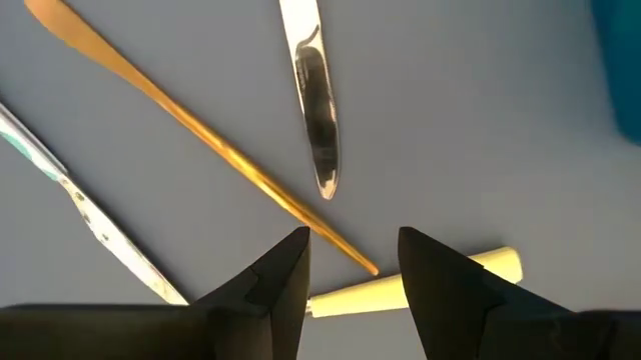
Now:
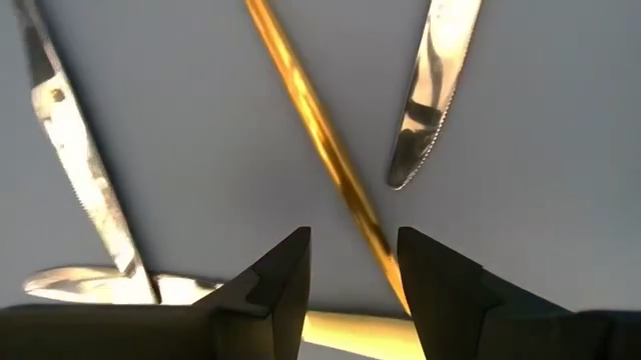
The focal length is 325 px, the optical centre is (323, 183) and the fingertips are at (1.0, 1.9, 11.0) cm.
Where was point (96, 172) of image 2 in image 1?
[139, 255]
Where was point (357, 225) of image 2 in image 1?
[317, 231]
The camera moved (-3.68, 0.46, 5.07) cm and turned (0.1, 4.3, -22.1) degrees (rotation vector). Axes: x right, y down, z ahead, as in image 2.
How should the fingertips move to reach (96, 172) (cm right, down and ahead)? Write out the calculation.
In image 1: (139, 255)
Lens distortion: small
Without the rotation = (139, 255) rotated by (-0.1, -4.3, 22.1) degrees = (91, 176)
Parallax in x = 91 - 96 = -5 px, too small to triangulate
Depth by eye ≈ 10.7 cm
Right of the camera = (x - centre x) × depth / focal length = (96 - 323) × 10.7 / 325 = -7.5 cm
Down from the camera = (y - centre y) × depth / focal length = (172 - 183) × 10.7 / 325 = -0.4 cm
Offset = (right, down, depth) - fingertips = (-7.5, -0.4, 10.7) - (1.0, 1.9, 11.0) = (-8.5, -2.3, -0.3) cm
Is that point where the fingertips would close? no
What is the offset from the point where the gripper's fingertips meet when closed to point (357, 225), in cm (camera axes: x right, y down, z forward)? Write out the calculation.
In image 1: (317, 231)
Lens distortion: small
Without the rotation = (317, 231) rotated by (-0.1, -4.3, 22.1) degrees = (275, 221)
Parallax in x = 275 - 357 = -82 px
Pixels from centre = 275 - 323 = -48 px
Depth = (focal length × move right - pixels from centre × move ahead) / parallax = (325 × (-3.68) - (-48) × 5.07) / (-82) = (-1196 - (-243.36)) / (-82) = -952.64 / (-82) = 11.6 cm
Right of the camera = (x - centre x) × depth / focal length = (357 - 323) × 11.6 / 325 = 1.2 cm
Down from the camera = (y - centre y) × depth / focal length = (225 - 183) × 11.6 / 325 = 1.5 cm
Offset = (right, down, depth) - fingertips = (1.2, 1.5, 11.6) - (1.0, 1.9, 11.0) = (0.2, -0.4, 0.6) cm
Is that point where the fingertips would close? maybe
